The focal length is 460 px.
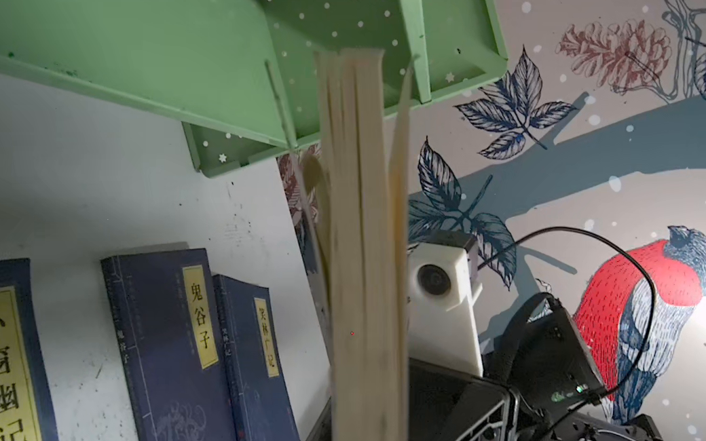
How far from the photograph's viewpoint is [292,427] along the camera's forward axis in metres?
0.56

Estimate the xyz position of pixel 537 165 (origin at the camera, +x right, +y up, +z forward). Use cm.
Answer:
(31.3, 8.6, 77.5)

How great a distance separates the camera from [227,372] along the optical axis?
1.526 feet

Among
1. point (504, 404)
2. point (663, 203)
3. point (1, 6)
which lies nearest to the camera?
point (1, 6)

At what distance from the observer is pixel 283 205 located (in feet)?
2.59

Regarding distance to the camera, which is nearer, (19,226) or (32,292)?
(32,292)

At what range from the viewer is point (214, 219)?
0.55 metres

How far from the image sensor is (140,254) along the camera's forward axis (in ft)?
1.26

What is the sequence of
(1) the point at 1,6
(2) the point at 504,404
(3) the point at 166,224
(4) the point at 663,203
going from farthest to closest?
(4) the point at 663,203 > (3) the point at 166,224 > (2) the point at 504,404 > (1) the point at 1,6

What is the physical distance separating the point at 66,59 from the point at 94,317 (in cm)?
19.8

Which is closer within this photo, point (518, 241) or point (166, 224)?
point (166, 224)

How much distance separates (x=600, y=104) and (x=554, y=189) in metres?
0.15

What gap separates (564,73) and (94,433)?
0.78 meters

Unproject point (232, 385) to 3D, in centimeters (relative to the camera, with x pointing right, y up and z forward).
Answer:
(-12.1, -15.5, 46.2)

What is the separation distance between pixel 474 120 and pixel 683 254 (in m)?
0.39

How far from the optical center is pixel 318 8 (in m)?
0.50

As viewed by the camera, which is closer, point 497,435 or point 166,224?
point 497,435

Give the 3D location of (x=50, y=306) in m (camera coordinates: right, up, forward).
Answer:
(-0.196, -0.052, 0.299)

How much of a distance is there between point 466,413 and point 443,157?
24.09 inches

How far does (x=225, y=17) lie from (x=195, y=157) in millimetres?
184

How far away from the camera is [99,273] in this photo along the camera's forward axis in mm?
348

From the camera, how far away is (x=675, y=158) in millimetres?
727

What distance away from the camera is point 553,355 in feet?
1.06
